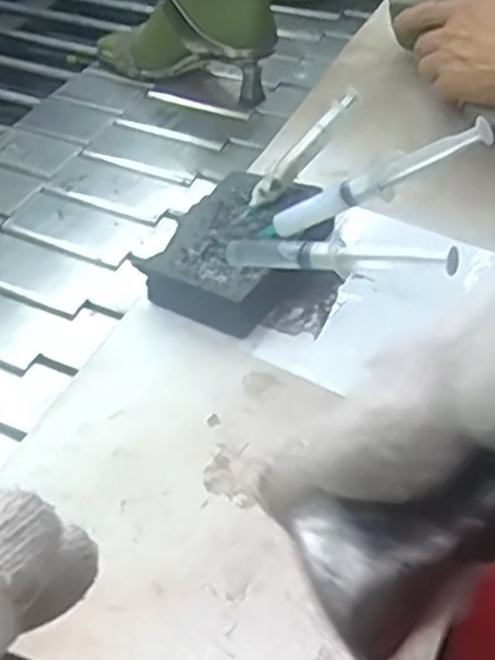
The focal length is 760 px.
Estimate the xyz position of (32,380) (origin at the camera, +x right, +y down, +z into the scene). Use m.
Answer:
(-0.156, 0.036, 0.542)

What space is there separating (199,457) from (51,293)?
24.5 centimetres

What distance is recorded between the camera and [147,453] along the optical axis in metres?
0.430

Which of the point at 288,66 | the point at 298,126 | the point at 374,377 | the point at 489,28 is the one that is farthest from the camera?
the point at 288,66

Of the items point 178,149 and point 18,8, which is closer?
point 178,149

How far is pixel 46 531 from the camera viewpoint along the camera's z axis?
0.149 m

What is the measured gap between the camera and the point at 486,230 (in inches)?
24.74

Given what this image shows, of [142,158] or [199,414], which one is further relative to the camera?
[142,158]

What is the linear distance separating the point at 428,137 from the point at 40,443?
16.39 inches

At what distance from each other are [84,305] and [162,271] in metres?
0.126

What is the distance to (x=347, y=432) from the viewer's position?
0.434 metres

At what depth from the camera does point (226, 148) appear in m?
0.756

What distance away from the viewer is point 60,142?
0.767 m

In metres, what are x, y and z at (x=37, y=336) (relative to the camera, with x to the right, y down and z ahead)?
(-0.161, 0.005, 0.574)

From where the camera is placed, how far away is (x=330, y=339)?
0.486 meters

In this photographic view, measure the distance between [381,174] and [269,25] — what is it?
0.371 metres

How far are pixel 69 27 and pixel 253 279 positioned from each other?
0.662 meters

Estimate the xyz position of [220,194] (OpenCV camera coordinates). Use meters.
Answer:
(-0.019, -0.097, 0.547)

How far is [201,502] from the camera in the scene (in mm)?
407

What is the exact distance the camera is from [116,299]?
0.598 metres

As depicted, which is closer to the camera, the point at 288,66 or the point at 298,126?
the point at 298,126

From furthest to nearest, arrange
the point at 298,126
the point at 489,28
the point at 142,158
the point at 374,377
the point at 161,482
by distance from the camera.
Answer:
the point at 142,158
the point at 298,126
the point at 489,28
the point at 374,377
the point at 161,482

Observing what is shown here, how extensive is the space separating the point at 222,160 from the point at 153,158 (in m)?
0.070
